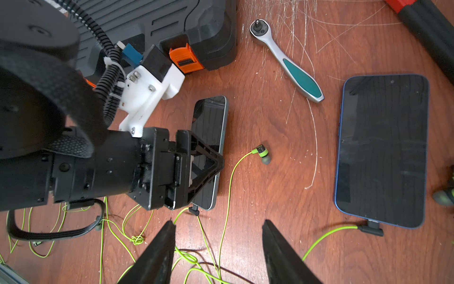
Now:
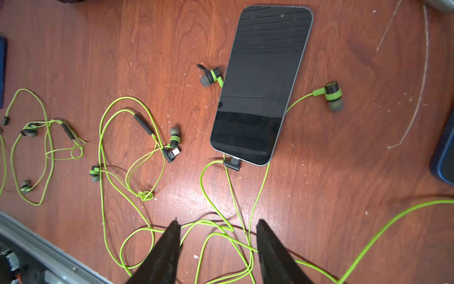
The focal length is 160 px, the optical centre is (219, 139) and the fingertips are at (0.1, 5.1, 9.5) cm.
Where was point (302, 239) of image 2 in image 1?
[259, 270]
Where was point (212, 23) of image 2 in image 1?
[187, 107]
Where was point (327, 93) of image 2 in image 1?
[259, 152]
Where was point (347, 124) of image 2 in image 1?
[277, 173]
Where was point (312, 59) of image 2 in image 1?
[250, 129]
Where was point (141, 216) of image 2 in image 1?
[133, 260]
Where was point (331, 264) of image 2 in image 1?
out of view
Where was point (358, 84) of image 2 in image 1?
[279, 145]
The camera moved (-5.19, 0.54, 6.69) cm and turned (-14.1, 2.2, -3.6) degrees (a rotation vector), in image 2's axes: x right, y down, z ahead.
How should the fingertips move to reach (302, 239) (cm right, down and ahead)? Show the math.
In image 1: (259, 270)
Lens distortion: small
With the camera's turn undone = (259, 270) rotated by (14.1, -2.2, 3.6) degrees = (241, 215)
Disparity in x = 241 - 302 = -61 px
Pixels from centre = 241 - 219 = 22 px
Depth = (focal length * move right - pixels from centre * move ahead) / disparity = (160 * (-5.19) - 22 * 6.69) / (-61) = (-830.4 - 147.18) / (-61) = -977.58 / (-61) = 16.0 cm
Right of the camera ≈ 8.4 cm
Down from the camera ≈ 9.4 cm
From the fingertips = (right, down, depth) - fingertips = (8.4, 9.4, 16.0) - (0.1, 5.1, 9.5) = (8.3, 4.3, 6.5) cm
Between the fingers? no
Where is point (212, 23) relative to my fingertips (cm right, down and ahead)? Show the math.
In image 1: (187, 107)
Lens distortion: small, but non-square pixels can throw off triangulation
Depth ≈ 18.4 cm
Right of the camera ≈ -0.8 cm
Down from the camera ≈ -12.5 cm
From the fingertips = (right, down, depth) - fingertips = (-0.8, -12.5, 18.4) - (0.1, 5.1, 9.5) = (-0.9, -17.6, 8.9) cm
Between the fingers? no
